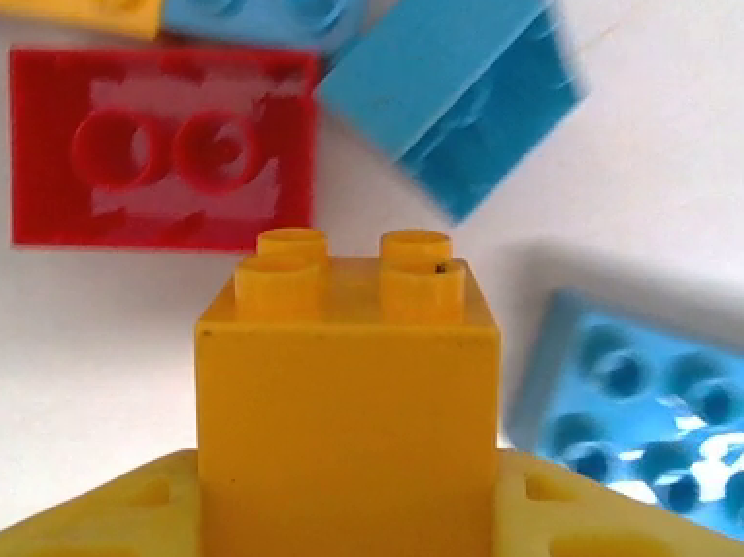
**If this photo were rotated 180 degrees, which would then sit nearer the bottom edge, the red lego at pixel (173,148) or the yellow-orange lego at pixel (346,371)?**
the red lego

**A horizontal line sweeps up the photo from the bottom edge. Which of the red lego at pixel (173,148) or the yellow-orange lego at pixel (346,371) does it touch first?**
the yellow-orange lego

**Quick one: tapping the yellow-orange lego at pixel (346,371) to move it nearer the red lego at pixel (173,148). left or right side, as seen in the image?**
right

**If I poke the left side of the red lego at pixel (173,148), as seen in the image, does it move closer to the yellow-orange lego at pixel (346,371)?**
yes

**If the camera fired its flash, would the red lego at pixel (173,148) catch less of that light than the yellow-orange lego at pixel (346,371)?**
yes

